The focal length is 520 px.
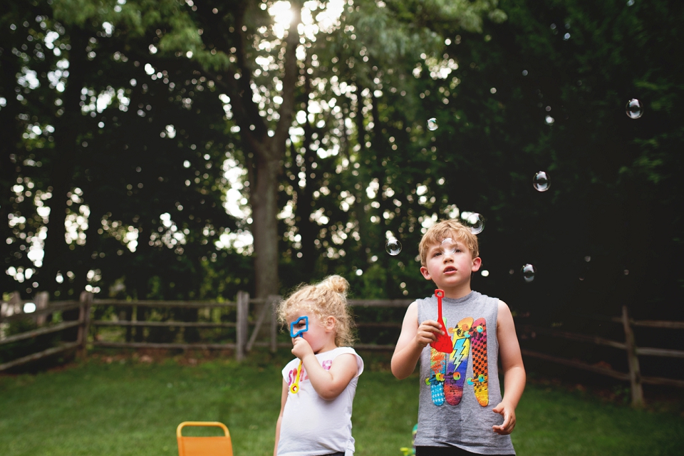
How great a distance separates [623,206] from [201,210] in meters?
9.79

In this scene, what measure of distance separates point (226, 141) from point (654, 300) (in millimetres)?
10329

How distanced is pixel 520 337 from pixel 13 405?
23.2 feet

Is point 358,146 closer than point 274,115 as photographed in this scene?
No

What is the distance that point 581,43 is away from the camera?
6590 mm

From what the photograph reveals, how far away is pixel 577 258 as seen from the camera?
21.2 feet

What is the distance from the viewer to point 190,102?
13.2 m

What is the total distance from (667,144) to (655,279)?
1.78m

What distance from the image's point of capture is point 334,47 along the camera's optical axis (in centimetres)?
1045

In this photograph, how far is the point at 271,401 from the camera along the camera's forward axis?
7.32 metres

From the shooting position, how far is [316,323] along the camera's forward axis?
7.58ft

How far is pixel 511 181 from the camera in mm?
6844

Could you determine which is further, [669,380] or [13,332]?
[13,332]

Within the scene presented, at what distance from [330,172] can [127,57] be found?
24.0 ft

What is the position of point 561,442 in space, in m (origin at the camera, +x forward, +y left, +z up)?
(5.33, -2.26, -2.20)

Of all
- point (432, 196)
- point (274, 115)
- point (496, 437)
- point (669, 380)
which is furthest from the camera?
point (274, 115)

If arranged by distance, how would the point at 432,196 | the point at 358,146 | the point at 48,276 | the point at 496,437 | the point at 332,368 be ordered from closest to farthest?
1. the point at 496,437
2. the point at 332,368
3. the point at 432,196
4. the point at 48,276
5. the point at 358,146

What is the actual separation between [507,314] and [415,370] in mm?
6359

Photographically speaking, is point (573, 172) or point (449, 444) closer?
point (449, 444)

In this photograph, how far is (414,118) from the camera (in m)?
9.33

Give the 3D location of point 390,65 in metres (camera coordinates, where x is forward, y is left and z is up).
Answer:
(11.14, -1.03, 3.48)

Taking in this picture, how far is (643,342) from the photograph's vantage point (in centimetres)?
731

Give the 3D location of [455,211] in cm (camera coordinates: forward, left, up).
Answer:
(735, -161, 23)
